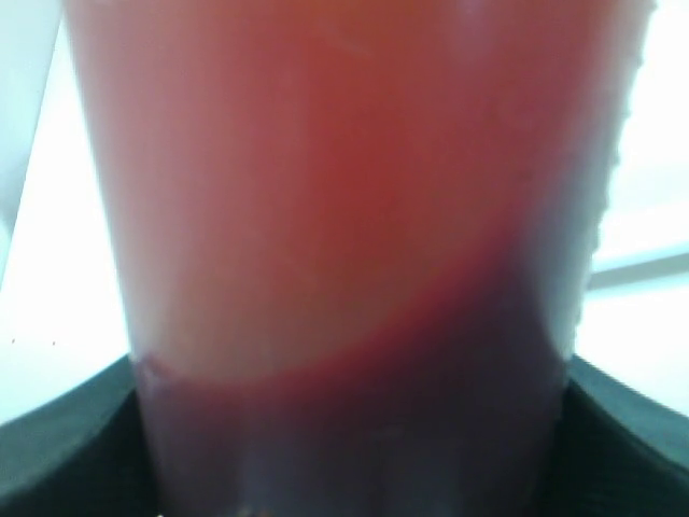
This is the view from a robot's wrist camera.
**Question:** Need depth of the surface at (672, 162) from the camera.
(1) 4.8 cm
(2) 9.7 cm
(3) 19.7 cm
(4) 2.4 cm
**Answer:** 3

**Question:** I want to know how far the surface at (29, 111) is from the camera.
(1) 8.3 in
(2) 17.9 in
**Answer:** 2

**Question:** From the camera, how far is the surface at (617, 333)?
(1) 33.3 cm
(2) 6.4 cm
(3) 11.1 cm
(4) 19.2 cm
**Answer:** 4

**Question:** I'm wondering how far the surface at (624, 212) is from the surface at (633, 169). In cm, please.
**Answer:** 1.7 cm

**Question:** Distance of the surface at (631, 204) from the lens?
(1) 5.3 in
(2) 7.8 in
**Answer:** 2

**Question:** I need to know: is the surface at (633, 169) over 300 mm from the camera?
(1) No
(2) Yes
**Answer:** 1

